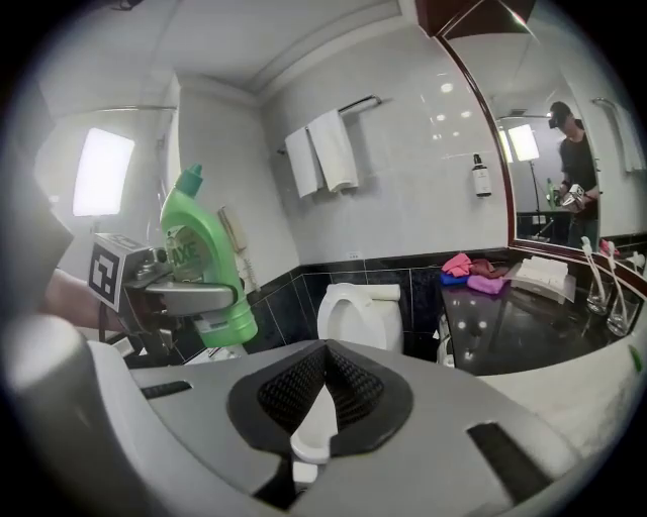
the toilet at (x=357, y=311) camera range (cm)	66.6
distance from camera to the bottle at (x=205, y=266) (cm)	14.9
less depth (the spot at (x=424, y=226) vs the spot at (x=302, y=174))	spot at (x=424, y=226)
